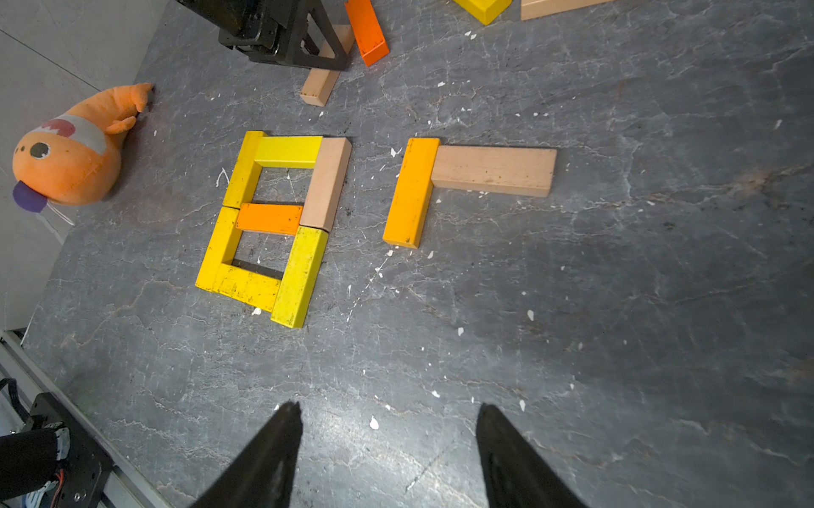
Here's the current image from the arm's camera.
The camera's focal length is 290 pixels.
What's the lateral misalignment of the orange-yellow block near (275, 219) relative to the jaws?
left by 4.9 inches

What's the lateral misalignment of the yellow block near (301, 272) relative to the jaws?
left by 3.5 inches

Find the distance between the orange-yellow block near (275, 219) and the camera.
11.8 inches

